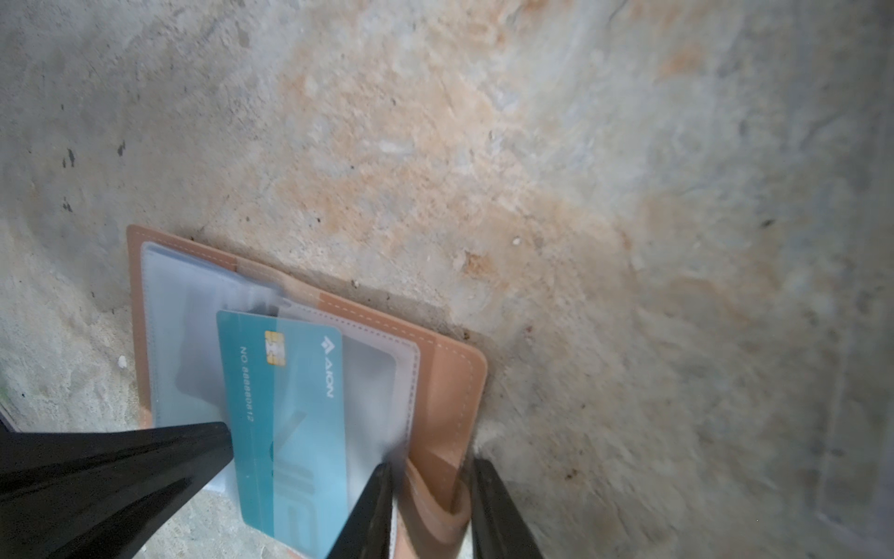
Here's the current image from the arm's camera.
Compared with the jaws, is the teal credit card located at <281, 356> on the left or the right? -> Left, that's it.
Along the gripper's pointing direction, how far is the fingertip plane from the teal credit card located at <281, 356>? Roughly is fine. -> Around 3 cm forward.
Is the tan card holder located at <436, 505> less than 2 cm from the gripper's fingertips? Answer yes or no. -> Yes.
